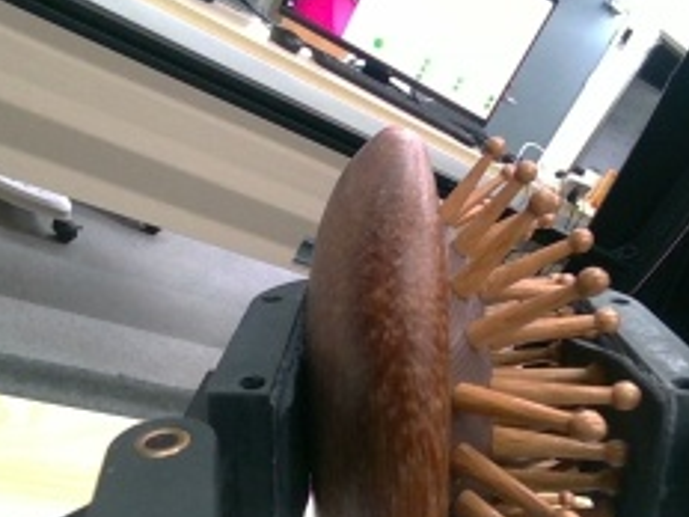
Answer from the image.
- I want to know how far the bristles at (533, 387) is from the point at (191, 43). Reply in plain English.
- Around 116.9 centimeters, point to point.
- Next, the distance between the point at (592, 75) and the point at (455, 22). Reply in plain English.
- Somewhere around 400.7 centimeters.
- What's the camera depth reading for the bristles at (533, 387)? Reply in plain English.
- The bristles at (533, 387) sits about 8.7 centimeters away.
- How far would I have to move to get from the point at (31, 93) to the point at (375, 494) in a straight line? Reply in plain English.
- Looks like 126.0 centimeters.
